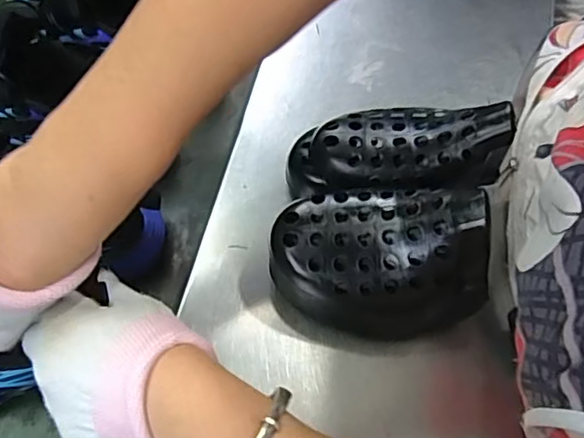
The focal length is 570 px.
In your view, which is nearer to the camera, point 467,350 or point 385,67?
point 467,350

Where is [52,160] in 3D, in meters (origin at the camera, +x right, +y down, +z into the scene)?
(-0.103, -0.025, 0.243)

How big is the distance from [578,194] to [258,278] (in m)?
0.210

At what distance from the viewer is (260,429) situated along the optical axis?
0.846ft

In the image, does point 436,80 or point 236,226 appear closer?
point 236,226

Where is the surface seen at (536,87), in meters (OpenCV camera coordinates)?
(0.186, -0.100, 0.443)

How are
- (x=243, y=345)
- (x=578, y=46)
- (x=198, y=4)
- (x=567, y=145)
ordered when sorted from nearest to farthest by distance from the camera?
1. (x=198, y=4)
2. (x=567, y=145)
3. (x=243, y=345)
4. (x=578, y=46)

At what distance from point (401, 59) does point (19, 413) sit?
39.8cm

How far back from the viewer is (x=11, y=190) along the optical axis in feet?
0.802

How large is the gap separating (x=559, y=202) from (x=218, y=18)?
18.3 cm

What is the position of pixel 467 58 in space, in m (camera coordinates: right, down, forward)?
(0.152, -0.139, 0.501)

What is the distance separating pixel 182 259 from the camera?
1.420 feet

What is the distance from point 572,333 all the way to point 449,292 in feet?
0.359

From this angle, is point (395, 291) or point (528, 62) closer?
point (395, 291)

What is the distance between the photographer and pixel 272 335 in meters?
0.384

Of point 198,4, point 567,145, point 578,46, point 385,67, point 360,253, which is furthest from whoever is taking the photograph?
point 385,67

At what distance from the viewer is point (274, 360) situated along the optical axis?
1.251ft

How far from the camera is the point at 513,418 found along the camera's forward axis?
38.9 cm

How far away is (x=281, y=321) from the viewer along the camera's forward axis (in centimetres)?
38.7

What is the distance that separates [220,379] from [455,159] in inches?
7.91

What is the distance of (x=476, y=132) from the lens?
36.0 cm

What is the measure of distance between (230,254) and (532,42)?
1.059ft

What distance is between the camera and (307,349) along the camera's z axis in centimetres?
38.3
